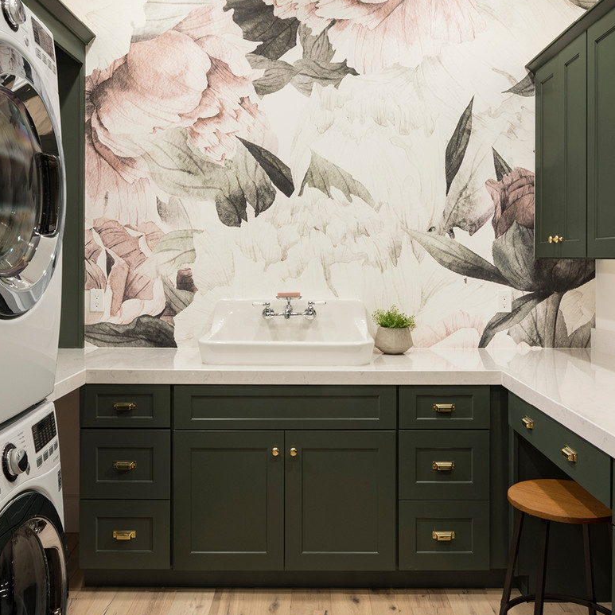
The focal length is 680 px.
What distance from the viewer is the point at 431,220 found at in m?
3.26

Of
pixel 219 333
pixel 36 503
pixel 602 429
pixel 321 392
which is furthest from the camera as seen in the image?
pixel 219 333

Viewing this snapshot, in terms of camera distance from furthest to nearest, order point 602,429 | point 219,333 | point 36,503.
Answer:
point 219,333, point 602,429, point 36,503

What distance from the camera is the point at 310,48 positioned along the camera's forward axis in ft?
10.6

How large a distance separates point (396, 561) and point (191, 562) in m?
0.82

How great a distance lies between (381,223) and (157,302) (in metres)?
1.14

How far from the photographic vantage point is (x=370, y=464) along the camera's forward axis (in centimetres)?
271

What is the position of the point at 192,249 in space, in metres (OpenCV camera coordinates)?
(-0.55, -0.28, 3.25)

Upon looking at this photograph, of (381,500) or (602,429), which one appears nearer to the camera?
(602,429)

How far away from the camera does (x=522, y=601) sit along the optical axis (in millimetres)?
2254

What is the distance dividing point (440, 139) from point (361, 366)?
4.02ft

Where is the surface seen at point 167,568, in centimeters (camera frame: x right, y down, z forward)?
(-56, 105, 271)

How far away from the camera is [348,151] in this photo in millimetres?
3244

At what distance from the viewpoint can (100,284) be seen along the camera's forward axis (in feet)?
10.7

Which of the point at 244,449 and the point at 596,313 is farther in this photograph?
the point at 596,313

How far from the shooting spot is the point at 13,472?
4.24ft

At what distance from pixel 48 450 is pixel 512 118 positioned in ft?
8.66

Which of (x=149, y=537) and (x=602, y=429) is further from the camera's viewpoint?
(x=149, y=537)

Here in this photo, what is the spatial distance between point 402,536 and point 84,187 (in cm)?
214

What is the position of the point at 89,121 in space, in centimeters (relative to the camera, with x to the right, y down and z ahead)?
(-104, -88, 324)

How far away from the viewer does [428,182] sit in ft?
10.7

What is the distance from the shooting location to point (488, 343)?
328cm

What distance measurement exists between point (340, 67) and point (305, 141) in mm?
386
